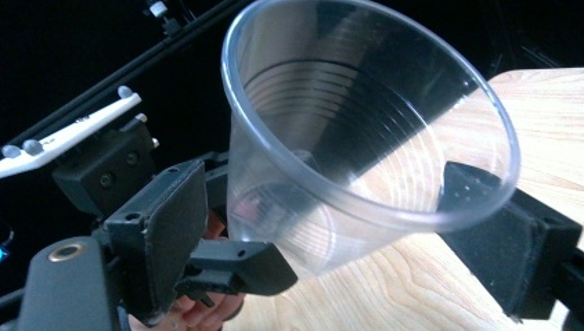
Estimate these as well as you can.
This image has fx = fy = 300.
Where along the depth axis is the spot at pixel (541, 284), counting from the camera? 6.6 centimeters from the camera.
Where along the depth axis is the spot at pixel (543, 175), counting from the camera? 28.6 centimeters from the camera.
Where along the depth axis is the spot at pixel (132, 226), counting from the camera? 6.6 centimeters from the camera.
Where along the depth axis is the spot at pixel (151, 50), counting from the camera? 82.7 centimeters from the camera.
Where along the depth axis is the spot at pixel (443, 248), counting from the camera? 28.0 centimeters from the camera.
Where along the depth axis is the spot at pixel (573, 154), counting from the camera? 28.7 centimeters from the camera.
